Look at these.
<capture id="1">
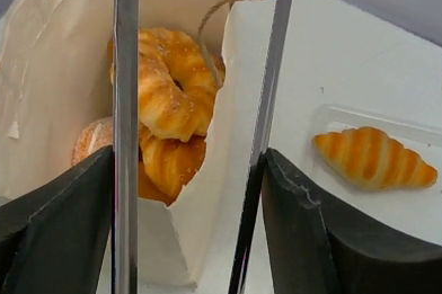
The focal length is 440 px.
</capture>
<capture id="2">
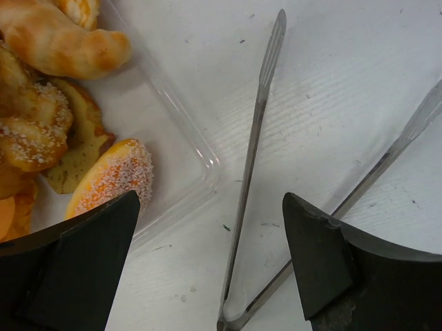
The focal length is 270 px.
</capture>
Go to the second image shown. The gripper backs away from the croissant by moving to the right.
